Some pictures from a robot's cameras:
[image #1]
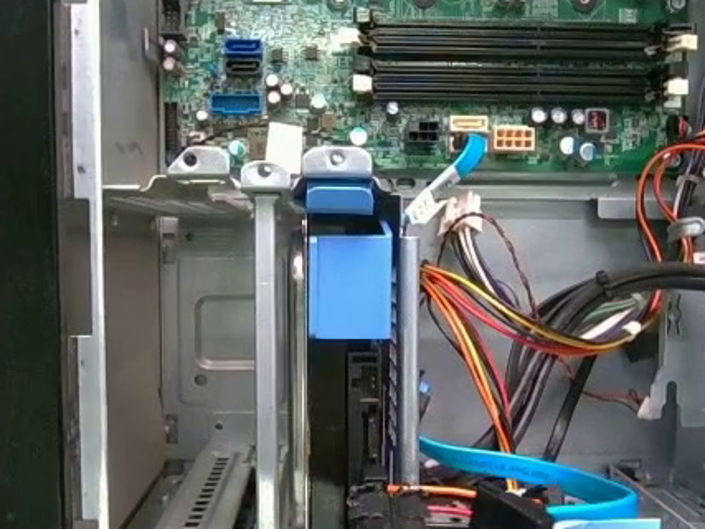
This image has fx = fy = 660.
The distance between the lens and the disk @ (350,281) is 16.4 cm.
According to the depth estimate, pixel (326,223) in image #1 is 16.6 cm from the camera.
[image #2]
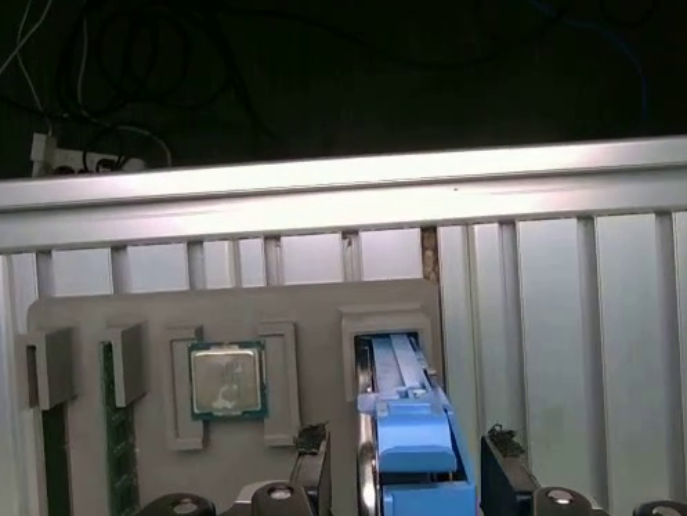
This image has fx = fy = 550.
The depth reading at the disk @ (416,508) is 12.1 cm.
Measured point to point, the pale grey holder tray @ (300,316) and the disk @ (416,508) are 15.6 cm apart.
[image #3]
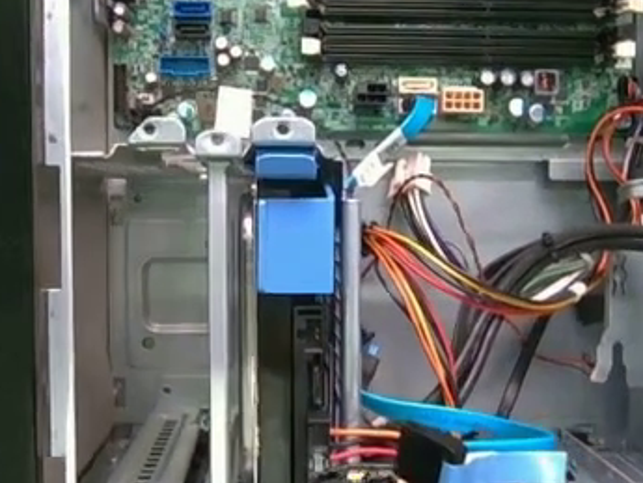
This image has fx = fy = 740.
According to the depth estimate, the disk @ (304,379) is 20.9 cm from the camera.
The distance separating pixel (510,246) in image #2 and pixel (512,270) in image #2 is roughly 1.2 cm.
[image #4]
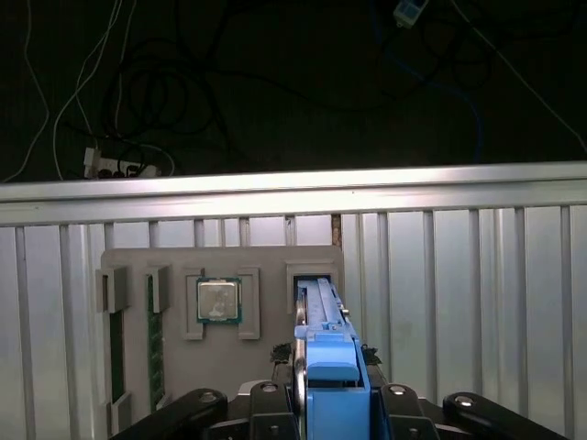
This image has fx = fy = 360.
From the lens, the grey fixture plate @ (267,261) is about 30.6 cm away.
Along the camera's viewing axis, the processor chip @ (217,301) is 29.4 cm out.
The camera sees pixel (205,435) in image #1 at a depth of 31.6 cm.
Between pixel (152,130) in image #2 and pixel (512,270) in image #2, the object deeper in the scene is pixel (152,130) in image #2.
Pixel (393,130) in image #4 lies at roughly 112.3 cm from the camera.
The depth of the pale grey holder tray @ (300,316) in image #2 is 27.0 cm.
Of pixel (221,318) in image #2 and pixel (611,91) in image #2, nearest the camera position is pixel (221,318) in image #2.
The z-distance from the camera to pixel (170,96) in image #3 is 33.0 cm.
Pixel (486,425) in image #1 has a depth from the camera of 32.2 cm.
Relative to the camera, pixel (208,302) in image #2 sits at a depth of 27.2 cm.
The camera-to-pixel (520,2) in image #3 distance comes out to 33.8 cm.
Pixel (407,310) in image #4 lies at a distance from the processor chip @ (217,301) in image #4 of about 16.2 cm.
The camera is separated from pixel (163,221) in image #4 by 31.4 cm.
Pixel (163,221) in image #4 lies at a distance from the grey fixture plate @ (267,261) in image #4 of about 9.7 cm.
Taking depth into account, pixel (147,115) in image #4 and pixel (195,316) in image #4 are 102.2 cm apart.
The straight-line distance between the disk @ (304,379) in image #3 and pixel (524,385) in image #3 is 19.3 cm.
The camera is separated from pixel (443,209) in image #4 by 31.2 cm.
